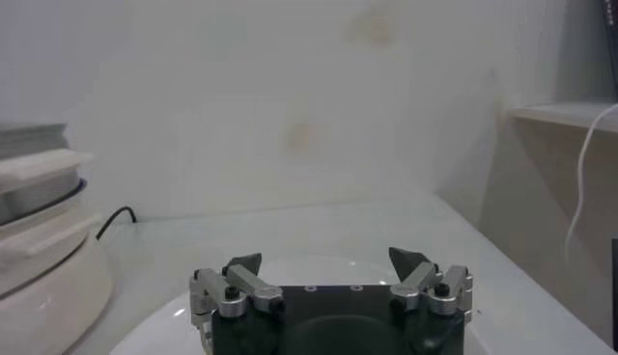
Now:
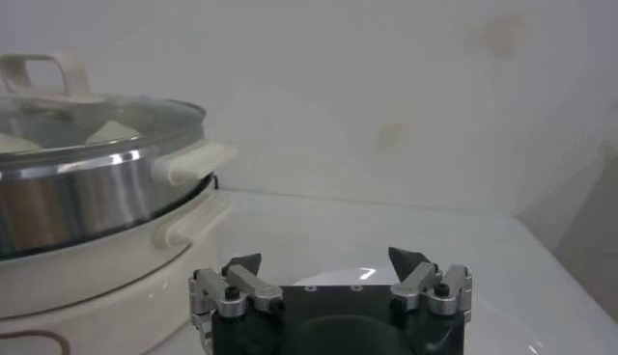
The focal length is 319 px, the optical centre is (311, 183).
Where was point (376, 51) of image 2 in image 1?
[263, 56]
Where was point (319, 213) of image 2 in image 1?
[237, 226]
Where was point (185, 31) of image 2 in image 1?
[68, 62]
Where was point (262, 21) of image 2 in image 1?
[145, 42]
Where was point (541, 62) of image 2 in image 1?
[416, 45]
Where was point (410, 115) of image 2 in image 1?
[311, 113]
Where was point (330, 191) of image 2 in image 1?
[250, 203]
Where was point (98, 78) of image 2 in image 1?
out of view
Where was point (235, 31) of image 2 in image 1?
[120, 55]
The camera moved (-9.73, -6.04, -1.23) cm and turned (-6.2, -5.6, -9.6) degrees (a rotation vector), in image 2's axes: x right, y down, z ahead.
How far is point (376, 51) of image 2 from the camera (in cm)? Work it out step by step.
In image 1: (263, 56)
Lens distortion: small
Without the rotation = (263, 56) rotated by (6.2, 5.6, 9.6) degrees = (318, 11)
Shift in x = 318 - 376 = -58 px
Pixels from centre = 318 - 311 = 7 px
Depth = (focal length * move right - pixels from centre * move ahead) / shift = (319 * (-9.73) - 7 * (-1.23)) / (-58) = (-3103.87 - (-8.61)) / (-58) = -3095.26 / (-58) = 53.4 cm
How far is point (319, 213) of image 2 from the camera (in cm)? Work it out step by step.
In image 1: (237, 226)
Lens distortion: small
Without the rotation = (237, 226) rotated by (6.2, 5.6, 9.6) degrees = (266, 181)
Shift in x = 266 - 319 = -53 px
Pixels from centre = 266 - 311 = -45 px
Depth = (focal length * move right - pixels from centre * move ahead) / shift = (319 * (-9.73) - (-45) * (-1.23)) / (-53) = (-3103.87 - 55.35) / (-53) = -3159.22 / (-53) = 59.6 cm
